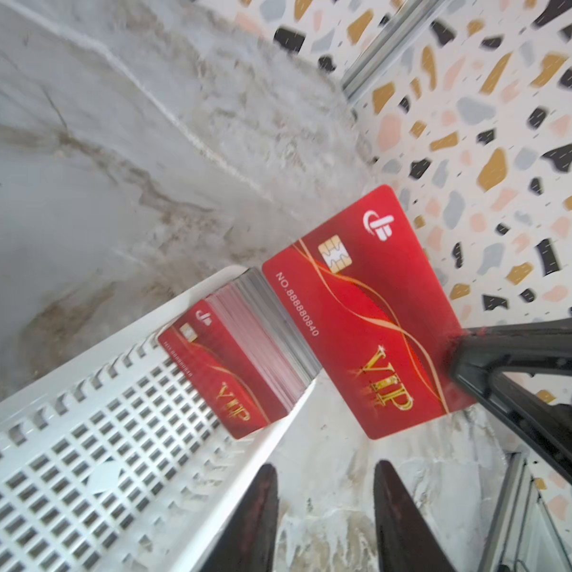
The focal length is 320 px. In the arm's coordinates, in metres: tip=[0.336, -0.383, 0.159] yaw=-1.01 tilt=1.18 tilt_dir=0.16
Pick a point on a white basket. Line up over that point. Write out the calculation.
White basket: at (107, 477)
Where the gripper would land: (156, 494)
Offset right in the image ≈ -0.028 m
Offset up in the image ≈ 0.007 m
Image right, in the arm's axes = (cos(yaw), sin(yaw)) = (cos(-1.01), sin(-1.01)) = (0.532, -0.847)
Image up, in the arm's axes = (-sin(yaw), cos(yaw)) = (0.847, 0.532)
Move = offset right × image right + offset up × image up = -0.028 × (0.532, -0.847) + 0.007 × (0.847, 0.532) = (-0.009, 0.027) m
Goal = tip + move = (0.336, -0.383) + (-0.009, 0.027) = (0.327, -0.356) m
Distance to move = √((-0.009)² + 0.027²) = 0.028 m
Lined up before the move (within 0.02 m)? 0.028 ≥ 0.02, so no
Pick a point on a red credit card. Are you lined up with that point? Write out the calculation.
Red credit card: at (354, 282)
Where the gripper would land: (156, 494)
Offset right in the image ≈ -0.001 m
Offset up in the image ≈ 0.056 m
Image right, in the arm's axes = (cos(yaw), sin(yaw)) = (cos(-1.01), sin(-1.01)) = (0.532, -0.847)
Image up, in the arm's axes = (-sin(yaw), cos(yaw)) = (0.847, 0.532)
Move = offset right × image right + offset up × image up = -0.001 × (0.532, -0.847) + 0.056 × (0.847, 0.532) = (0.047, 0.031) m
Goal = tip + move = (0.336, -0.383) + (0.047, 0.031) = (0.383, -0.352) m
Distance to move = √(0.047² + 0.031²) = 0.056 m
Lined up (within 0.02 m)? 0.056 ≥ 0.02, so no
